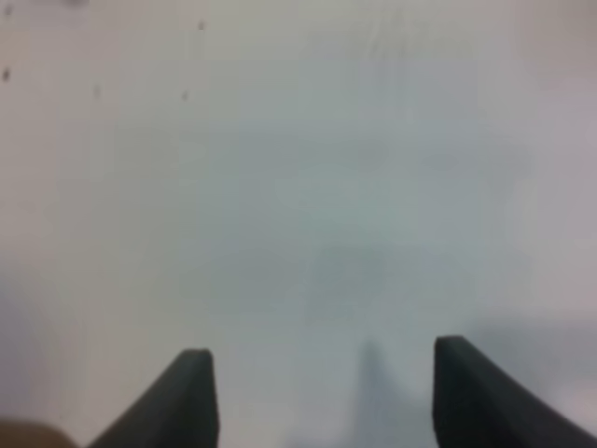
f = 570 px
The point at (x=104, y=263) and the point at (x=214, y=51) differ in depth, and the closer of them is the point at (x=104, y=263).
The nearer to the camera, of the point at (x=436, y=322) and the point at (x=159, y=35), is the point at (x=436, y=322).
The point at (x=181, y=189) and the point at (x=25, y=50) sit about 17.5 cm from each other.
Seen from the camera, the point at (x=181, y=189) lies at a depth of 40.6 cm.
